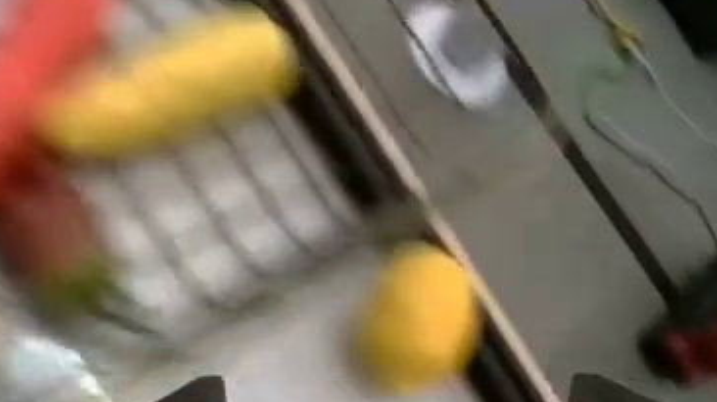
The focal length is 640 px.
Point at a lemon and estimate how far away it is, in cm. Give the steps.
Location: (420, 324)
Opposite edges: (386, 386), (456, 262)
Size in the image = sqrt((456 - 386)**2 + (386 - 262)**2) = 142 px
Physical size ~ 6.9 cm
Depth = focal length * physical size / size in the image = 640 * 6.9 / 142 = 31.1 cm
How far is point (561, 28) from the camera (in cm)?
197.1
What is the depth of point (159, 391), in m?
0.276
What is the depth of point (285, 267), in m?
0.319
